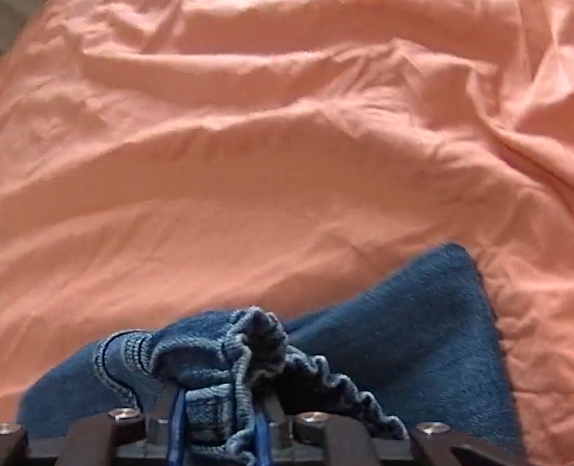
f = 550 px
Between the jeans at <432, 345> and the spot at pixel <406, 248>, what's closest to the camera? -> The jeans at <432, 345>.
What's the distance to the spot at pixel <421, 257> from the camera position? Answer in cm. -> 24.6 centimeters.
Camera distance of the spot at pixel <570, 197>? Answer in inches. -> 8.8 inches.
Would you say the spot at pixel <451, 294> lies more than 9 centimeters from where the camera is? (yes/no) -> Yes.
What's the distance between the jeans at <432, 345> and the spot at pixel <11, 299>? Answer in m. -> 0.422 meters.
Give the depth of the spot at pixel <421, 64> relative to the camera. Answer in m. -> 0.300 meters.
